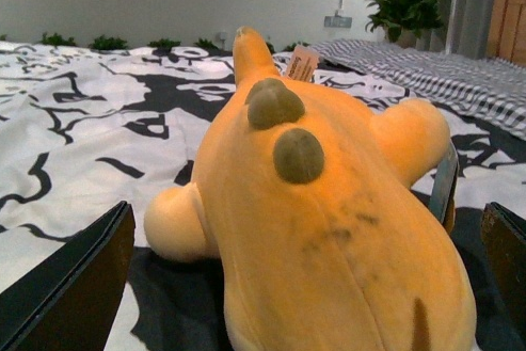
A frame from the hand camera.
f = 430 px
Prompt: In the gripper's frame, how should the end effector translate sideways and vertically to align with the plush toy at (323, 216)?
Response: 9 millimeters right, 23 millimeters down

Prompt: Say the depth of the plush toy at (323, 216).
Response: 134 millimeters

